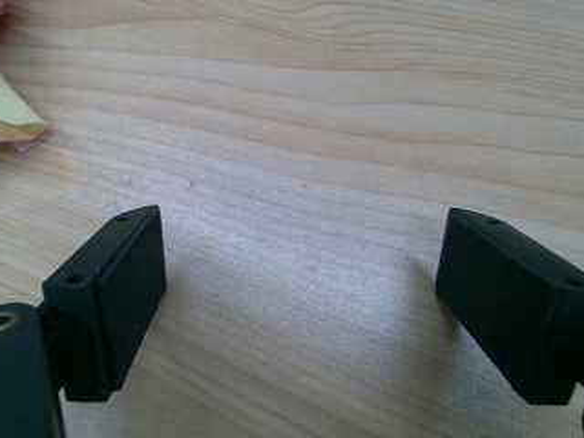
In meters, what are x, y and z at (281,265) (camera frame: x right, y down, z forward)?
(-0.003, 0.012, 0.106)

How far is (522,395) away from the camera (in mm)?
68

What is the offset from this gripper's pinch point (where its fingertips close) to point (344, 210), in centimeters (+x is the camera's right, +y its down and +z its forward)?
(1.3, -0.9, 0.3)

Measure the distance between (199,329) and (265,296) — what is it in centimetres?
1.8

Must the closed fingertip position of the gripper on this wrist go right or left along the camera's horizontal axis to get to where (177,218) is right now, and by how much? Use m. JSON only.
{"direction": "left", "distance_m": 0.035}

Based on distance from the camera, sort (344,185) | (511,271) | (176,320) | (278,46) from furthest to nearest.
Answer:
(278,46), (344,185), (176,320), (511,271)

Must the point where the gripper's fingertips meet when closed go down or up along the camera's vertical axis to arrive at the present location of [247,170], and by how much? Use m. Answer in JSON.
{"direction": "up", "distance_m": 0.021}

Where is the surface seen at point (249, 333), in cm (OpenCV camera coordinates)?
(-1.1, 2.8, 9.7)

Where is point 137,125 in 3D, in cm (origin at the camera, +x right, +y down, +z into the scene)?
(-5.1, -3.1, 12.7)

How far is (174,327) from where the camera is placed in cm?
9.7

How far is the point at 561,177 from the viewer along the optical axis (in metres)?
0.125

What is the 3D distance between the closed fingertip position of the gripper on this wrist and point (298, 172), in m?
0.022

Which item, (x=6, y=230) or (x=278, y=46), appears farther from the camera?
(x=278, y=46)

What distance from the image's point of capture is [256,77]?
14.0cm

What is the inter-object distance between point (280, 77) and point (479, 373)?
109 millimetres

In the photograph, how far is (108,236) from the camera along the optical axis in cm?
7.3

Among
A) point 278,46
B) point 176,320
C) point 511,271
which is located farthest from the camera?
point 278,46

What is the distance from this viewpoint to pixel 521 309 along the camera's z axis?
0.226ft

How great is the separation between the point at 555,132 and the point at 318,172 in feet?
0.264

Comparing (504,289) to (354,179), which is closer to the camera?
(504,289)

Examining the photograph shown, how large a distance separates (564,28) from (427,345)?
143mm

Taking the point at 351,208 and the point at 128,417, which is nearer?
the point at 128,417

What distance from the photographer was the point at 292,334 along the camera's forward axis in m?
0.098

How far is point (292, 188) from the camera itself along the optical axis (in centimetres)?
11.8

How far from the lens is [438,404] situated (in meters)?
0.092

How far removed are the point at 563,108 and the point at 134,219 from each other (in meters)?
0.143
